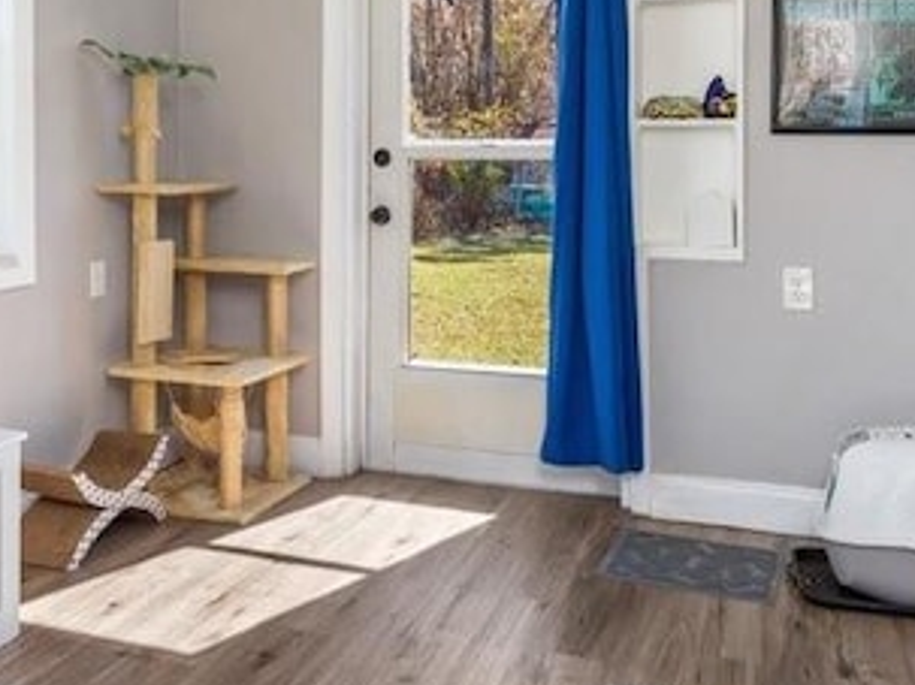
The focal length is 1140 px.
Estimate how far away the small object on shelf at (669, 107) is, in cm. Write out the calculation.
Edge pixels: (639, 107), (700, 107)
Actual span ≈ 19.8 cm
Span in the image = 700 - 639 = 61 px
Depth = focal length * actual span / span in the image = 1140 * 19.8 / 61 = 370.0 cm
